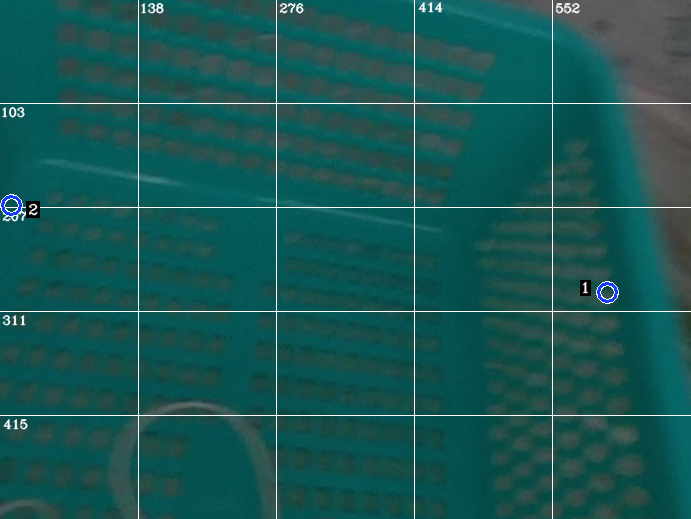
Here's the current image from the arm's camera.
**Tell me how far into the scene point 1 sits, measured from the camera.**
Around 0.280 metres.

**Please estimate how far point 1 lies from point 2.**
Around 0.236 metres.

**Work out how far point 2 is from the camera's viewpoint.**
Around 0.354 metres.

